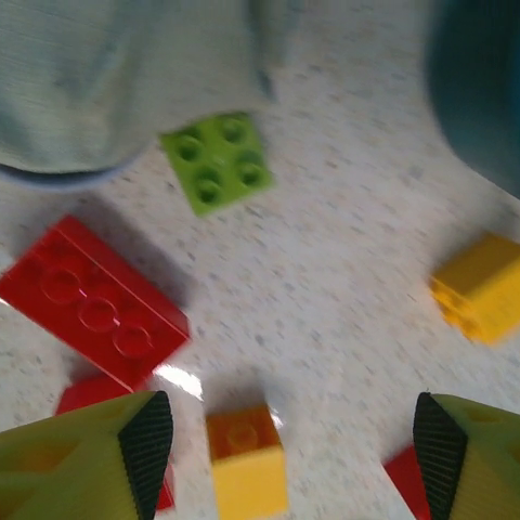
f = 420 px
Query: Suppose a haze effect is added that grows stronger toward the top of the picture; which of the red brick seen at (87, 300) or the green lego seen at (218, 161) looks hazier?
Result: the green lego
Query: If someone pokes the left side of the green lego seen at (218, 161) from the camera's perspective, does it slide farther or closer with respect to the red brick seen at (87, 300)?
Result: farther
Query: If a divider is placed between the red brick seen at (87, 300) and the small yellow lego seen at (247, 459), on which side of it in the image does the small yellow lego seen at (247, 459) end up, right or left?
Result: right
